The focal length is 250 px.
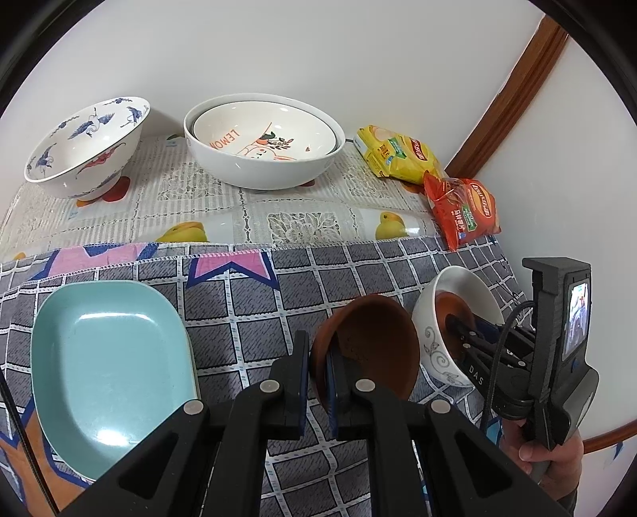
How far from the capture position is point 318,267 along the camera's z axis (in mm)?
236

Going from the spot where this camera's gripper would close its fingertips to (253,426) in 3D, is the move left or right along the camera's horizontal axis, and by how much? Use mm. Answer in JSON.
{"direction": "left", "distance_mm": 17}

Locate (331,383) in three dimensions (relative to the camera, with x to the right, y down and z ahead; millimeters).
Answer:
(6, 38, 80)

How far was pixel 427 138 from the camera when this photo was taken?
1.491 ft

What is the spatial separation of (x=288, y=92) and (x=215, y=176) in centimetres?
20.7

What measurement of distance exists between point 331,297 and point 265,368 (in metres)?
0.09

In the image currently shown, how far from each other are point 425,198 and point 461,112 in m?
0.28

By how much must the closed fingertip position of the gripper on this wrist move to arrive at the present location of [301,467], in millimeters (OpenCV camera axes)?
(-9, 96, 0)

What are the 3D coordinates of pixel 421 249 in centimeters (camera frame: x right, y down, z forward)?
(13.8, -3.5, 29.3)

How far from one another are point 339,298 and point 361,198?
16.2 cm

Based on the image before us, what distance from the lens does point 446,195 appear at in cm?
30.9

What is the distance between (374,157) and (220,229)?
0.873 ft

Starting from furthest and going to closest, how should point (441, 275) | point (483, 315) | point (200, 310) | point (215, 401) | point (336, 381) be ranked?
point (483, 315)
point (441, 275)
point (200, 310)
point (215, 401)
point (336, 381)

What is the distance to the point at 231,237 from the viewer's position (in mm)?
220

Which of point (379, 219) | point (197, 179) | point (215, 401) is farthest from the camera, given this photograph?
point (379, 219)

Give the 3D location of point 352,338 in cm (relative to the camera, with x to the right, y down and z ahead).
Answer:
(2.1, 3.4, 12.9)

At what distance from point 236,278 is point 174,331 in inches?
3.12

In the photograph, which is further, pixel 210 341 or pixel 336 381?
pixel 210 341

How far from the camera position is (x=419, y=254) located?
11.41 inches

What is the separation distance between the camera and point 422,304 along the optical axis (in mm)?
200

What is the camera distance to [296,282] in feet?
0.73

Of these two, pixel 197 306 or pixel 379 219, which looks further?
pixel 379 219

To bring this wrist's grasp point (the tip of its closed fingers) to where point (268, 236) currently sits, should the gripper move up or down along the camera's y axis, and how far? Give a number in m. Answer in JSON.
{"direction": "up", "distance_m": 0.074}

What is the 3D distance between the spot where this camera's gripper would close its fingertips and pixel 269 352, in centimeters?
7.0

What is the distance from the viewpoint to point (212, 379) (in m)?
0.16

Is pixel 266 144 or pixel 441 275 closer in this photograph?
pixel 441 275

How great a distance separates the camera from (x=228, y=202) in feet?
0.82
